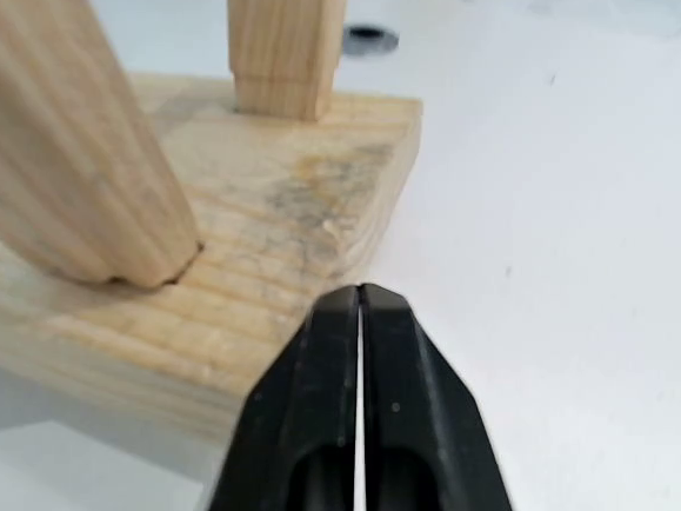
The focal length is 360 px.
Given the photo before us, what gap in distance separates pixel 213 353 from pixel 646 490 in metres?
0.133

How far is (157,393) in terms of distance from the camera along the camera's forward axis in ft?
0.303

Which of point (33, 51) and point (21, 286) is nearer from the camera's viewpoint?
point (33, 51)

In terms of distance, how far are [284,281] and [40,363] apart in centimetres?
7.4

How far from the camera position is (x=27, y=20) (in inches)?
2.60

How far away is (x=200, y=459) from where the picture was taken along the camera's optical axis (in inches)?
4.12

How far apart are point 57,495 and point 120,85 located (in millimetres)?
116

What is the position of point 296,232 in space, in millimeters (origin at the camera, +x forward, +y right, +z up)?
(116, -14, 7)

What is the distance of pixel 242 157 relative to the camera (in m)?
0.148

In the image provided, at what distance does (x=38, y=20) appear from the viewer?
68 mm

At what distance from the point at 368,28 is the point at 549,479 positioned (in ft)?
1.146

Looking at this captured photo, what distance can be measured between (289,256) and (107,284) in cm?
5.1

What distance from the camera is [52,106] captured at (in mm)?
72

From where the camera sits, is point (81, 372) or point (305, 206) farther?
point (305, 206)

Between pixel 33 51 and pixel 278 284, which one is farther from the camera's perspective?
pixel 278 284

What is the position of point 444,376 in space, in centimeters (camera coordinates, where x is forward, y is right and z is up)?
(6.3, 1.9, -2.2)

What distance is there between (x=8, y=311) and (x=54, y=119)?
0.060 metres

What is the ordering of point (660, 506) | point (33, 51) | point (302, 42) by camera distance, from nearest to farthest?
point (33, 51), point (660, 506), point (302, 42)

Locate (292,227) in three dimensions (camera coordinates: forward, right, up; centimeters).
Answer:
(11.7, -1.6, 0.9)

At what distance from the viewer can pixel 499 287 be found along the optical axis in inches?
5.91

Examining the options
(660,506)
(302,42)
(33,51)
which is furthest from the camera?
(302,42)

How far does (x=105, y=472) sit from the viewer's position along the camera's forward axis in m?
0.105

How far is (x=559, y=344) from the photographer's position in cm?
13.3
